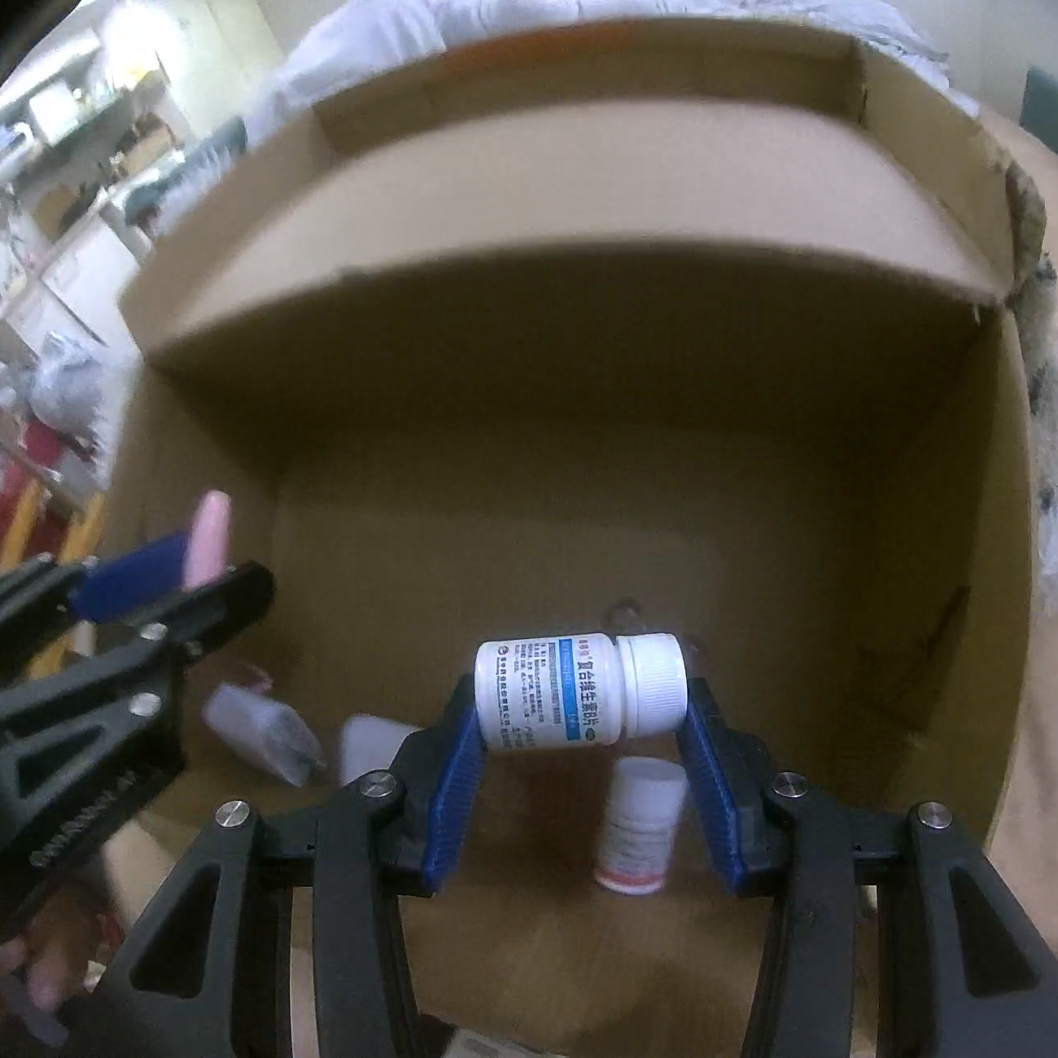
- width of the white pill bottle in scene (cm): 2.5
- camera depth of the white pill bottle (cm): 10.3
